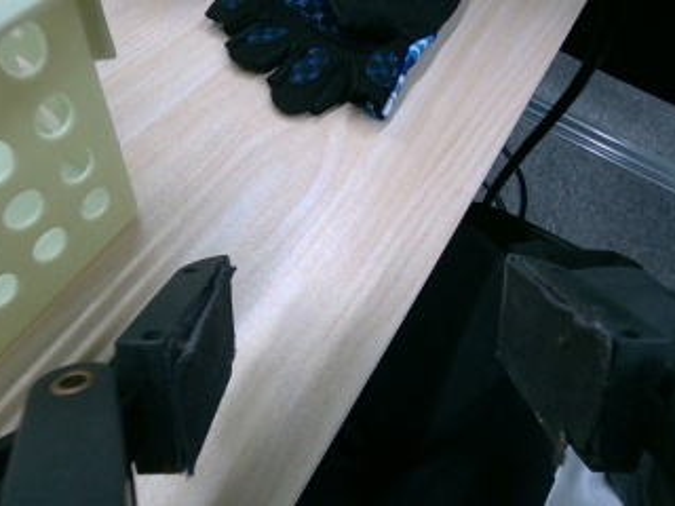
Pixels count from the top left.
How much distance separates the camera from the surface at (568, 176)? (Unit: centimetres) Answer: ~100.9 centimetres
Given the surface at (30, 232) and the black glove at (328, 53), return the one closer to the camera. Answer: the surface at (30, 232)
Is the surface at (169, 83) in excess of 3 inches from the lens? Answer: yes
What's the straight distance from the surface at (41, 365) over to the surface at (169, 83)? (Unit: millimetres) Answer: ~110 millimetres
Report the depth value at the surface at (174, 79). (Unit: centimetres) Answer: ~17.4 centimetres
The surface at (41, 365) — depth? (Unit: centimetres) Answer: ~11.6 centimetres
